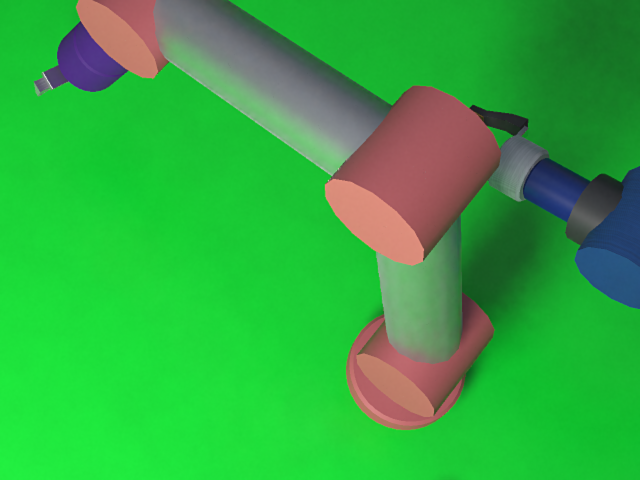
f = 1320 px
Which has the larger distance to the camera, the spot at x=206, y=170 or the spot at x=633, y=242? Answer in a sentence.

That's the spot at x=206, y=170.

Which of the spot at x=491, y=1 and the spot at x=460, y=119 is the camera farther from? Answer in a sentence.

My answer is the spot at x=491, y=1.

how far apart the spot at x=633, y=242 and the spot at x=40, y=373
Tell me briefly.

Straight line: 0.68 m.

